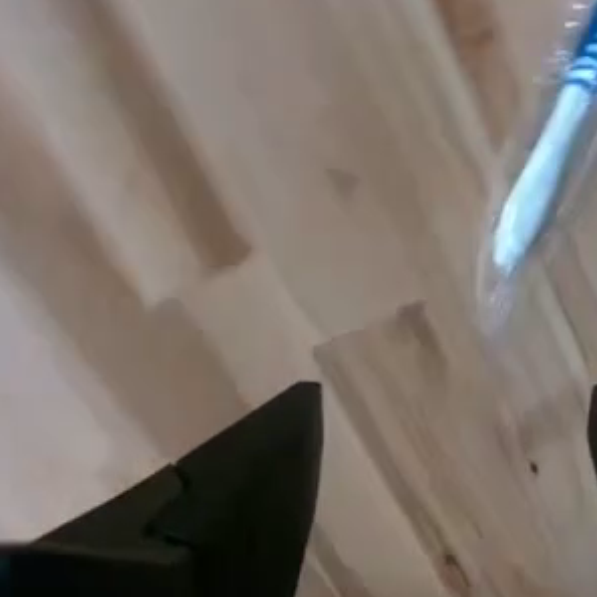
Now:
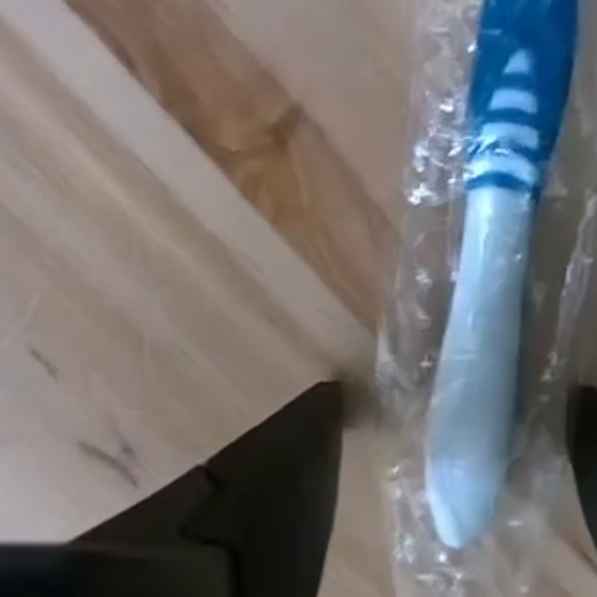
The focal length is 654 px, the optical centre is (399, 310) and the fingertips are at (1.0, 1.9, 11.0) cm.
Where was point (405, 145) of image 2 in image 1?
[542, 53]
